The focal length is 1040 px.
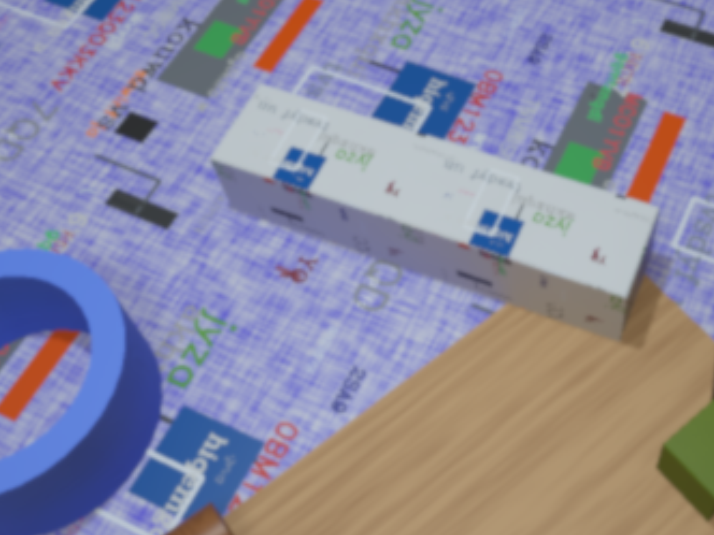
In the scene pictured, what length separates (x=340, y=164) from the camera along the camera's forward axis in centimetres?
44.0

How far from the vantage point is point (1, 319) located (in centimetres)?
45.3

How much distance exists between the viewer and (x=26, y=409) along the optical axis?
0.452m

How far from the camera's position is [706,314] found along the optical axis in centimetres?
42.7

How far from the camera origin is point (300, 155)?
44.5 centimetres

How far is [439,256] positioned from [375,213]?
0.033m

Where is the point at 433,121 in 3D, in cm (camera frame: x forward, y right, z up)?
(49.6, 3.6, 7.0)

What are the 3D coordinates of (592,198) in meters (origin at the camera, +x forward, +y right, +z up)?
(0.414, 0.095, 0.028)

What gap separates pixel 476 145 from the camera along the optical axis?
0.486 metres

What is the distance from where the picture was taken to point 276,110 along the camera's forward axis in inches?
18.07

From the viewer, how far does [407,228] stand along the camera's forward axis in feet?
1.391
